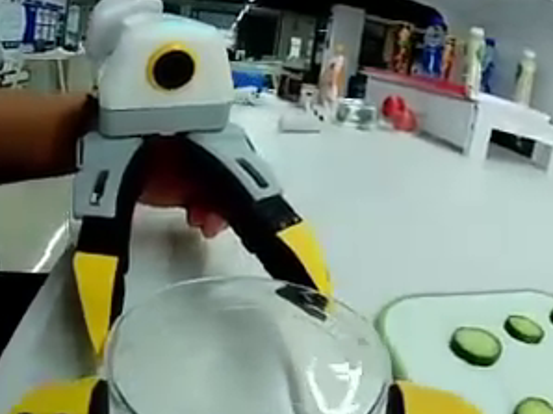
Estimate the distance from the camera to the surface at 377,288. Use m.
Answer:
0.270
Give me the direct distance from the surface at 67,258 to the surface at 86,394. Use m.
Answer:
0.180
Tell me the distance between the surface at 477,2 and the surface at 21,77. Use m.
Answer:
6.845
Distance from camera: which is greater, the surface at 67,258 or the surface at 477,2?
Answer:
surface at 477,2
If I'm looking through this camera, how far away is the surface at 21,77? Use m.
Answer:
5.427
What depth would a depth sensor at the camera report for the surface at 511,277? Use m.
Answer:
0.309
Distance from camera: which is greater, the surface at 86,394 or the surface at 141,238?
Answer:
surface at 141,238
